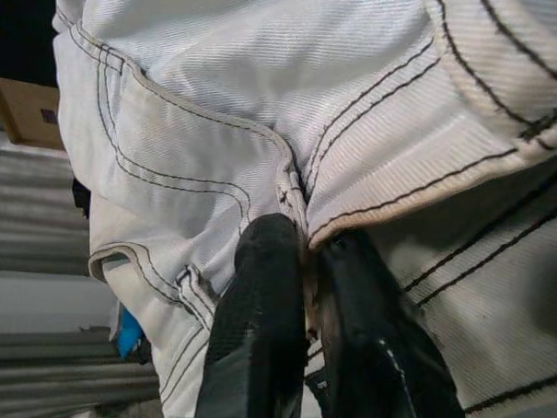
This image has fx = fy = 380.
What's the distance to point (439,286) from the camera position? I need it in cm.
9 centimetres.

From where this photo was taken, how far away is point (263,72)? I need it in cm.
10 centimetres.

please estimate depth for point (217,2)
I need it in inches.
4 inches.

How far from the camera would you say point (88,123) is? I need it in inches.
7 inches.

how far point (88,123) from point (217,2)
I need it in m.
0.10 metres.

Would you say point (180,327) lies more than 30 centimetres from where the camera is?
No.

